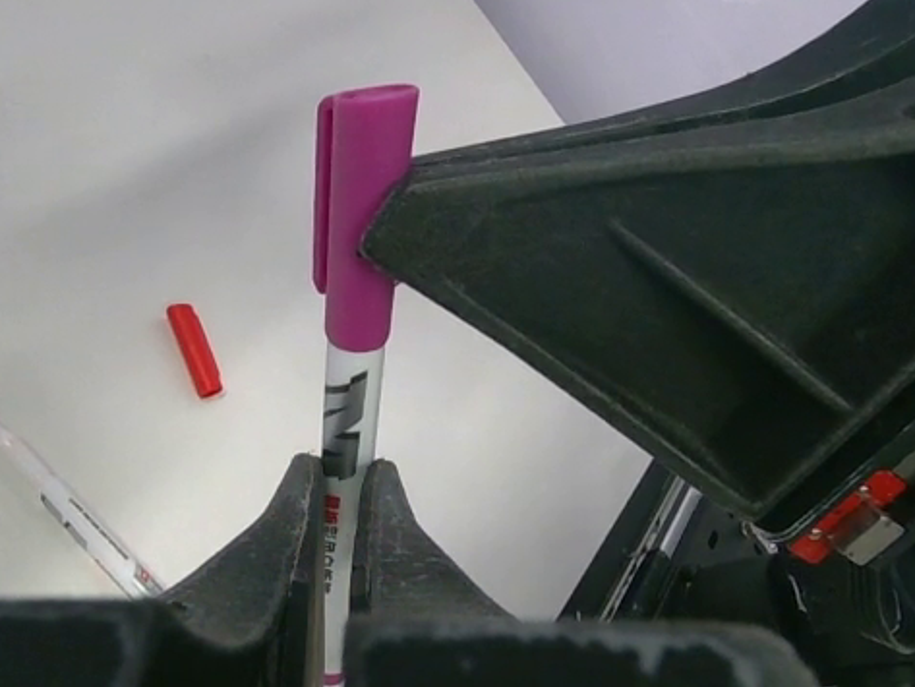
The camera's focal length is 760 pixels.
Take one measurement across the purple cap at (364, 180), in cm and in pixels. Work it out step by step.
Real size ~ 4.0 cm
Edge pixels: (358, 351), (368, 88)
Apparent size = sqrt((368 - 358)**2 + (351 - 88)**2) = 263 px
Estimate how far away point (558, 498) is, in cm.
43.5
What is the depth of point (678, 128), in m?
0.117
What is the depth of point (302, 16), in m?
0.466
